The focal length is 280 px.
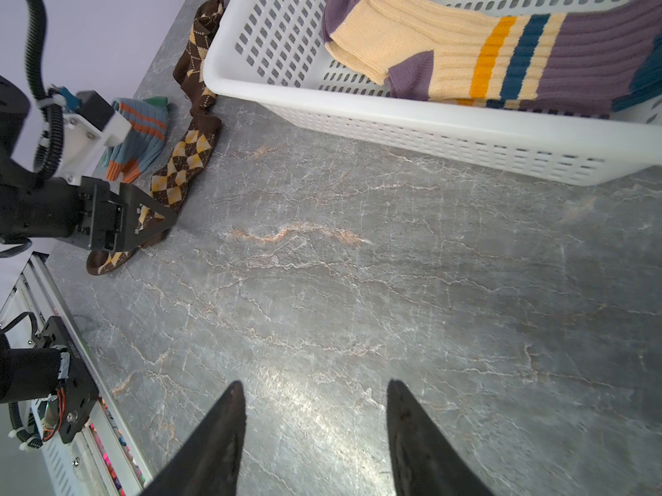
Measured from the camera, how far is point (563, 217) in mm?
200

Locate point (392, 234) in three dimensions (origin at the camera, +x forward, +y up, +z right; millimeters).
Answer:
(244, 12, 52)

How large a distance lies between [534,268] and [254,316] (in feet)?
0.773

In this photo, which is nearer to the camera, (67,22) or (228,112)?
(228,112)

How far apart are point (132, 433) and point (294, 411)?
220mm

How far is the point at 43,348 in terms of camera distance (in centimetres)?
37.4

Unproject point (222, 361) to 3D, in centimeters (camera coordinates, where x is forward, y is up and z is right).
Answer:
(28.2, -10.8, -11.2)

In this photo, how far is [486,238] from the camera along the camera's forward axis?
0.215 metres

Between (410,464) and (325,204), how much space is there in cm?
22.4

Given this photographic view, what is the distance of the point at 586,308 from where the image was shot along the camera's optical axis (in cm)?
18.3

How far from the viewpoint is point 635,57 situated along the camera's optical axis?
185 mm

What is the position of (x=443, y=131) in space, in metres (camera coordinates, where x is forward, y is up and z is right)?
(0.146, 0.056, 0.057)

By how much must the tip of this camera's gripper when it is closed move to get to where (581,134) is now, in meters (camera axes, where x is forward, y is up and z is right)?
(0.018, 0.090, 0.103)

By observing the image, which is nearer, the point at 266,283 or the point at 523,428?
the point at 523,428

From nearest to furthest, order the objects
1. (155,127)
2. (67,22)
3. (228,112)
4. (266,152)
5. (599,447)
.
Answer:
(599,447)
(266,152)
(228,112)
(155,127)
(67,22)

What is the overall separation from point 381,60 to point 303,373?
0.289 meters

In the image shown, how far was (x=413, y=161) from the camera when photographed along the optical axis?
25.5cm

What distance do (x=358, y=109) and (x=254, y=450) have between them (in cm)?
26.9

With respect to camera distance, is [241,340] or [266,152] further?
[266,152]

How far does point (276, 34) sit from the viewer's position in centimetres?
27.7

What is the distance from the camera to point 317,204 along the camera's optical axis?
0.284 m

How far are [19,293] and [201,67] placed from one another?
0.555m

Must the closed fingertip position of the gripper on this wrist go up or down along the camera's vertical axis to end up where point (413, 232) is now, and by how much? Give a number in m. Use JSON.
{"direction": "up", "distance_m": 0.061}

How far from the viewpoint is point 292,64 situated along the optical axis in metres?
0.296

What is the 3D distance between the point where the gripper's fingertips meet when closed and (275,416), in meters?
0.179

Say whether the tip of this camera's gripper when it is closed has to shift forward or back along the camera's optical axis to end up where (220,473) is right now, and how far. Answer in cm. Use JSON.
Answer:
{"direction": "back", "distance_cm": 2.1}

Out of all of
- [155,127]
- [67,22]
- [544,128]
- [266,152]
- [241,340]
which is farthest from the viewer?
[67,22]
